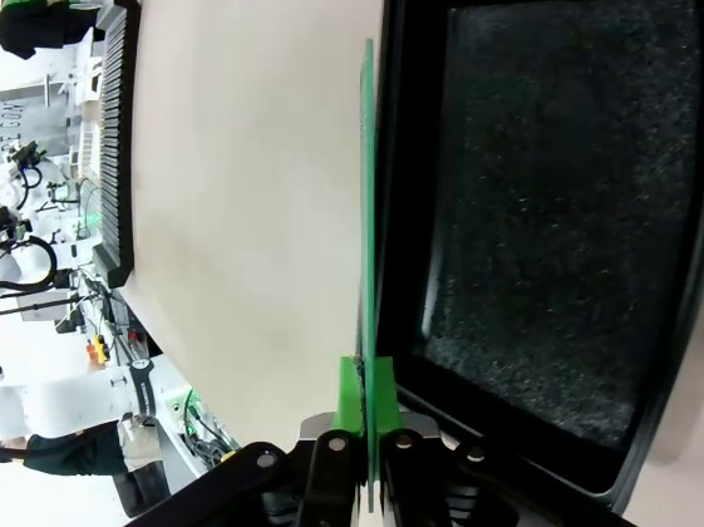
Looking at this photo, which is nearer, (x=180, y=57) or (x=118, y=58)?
(x=180, y=57)

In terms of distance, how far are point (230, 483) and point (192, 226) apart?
15.11 inches

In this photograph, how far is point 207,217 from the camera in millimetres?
410

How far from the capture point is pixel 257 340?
1.188 ft

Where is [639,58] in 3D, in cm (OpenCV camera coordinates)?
(9.2, -6.6, 11.4)

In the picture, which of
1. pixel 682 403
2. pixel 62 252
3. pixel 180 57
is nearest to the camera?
pixel 682 403

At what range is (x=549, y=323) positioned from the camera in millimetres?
155

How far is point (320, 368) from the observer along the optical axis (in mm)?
294

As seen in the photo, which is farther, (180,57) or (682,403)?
(180,57)

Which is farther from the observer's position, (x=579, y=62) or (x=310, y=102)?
(x=310, y=102)

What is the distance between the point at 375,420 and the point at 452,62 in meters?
0.144

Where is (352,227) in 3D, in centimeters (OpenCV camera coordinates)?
(0.0, -2.0, 25.0)

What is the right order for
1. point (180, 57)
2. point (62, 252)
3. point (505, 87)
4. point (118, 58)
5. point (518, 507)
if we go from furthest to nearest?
point (62, 252) → point (118, 58) → point (180, 57) → point (505, 87) → point (518, 507)

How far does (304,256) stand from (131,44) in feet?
1.768

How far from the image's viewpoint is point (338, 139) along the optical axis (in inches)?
9.80

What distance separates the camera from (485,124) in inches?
6.57

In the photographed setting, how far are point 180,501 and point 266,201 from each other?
0.824 feet

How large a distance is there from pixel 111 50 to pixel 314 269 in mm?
671

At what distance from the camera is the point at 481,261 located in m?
0.177

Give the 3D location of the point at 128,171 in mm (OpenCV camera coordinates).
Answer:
(-348, -143, 638)

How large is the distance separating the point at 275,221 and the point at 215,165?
0.114 m

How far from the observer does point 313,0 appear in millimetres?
248

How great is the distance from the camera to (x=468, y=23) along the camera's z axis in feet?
0.537
